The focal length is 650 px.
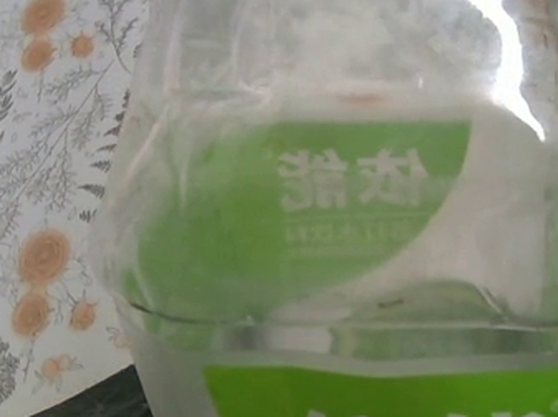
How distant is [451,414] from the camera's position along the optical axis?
63 mm

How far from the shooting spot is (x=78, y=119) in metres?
0.516

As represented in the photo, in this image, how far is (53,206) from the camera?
0.494 m

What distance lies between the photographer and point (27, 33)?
56.6cm

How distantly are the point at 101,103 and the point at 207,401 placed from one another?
0.473m

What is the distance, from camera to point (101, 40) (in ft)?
1.773

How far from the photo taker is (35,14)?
57.2 centimetres

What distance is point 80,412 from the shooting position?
0.274 ft

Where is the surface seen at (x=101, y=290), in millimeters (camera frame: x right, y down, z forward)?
(-118, 56, 457)

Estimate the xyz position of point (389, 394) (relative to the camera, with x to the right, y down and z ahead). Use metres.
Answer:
(0.011, 0.018, 0.063)

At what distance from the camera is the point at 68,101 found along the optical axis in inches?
20.72

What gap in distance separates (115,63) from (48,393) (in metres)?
0.249

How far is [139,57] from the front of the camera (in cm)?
51.4

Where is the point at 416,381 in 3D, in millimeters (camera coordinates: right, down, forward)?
(13, 17, 61)
